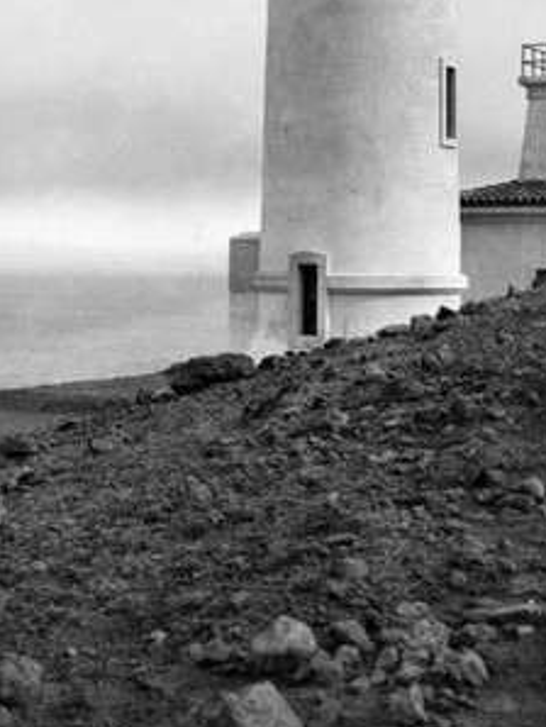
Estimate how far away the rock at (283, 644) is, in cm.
723.0
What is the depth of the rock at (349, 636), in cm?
736.3
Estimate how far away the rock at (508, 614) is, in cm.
753.9
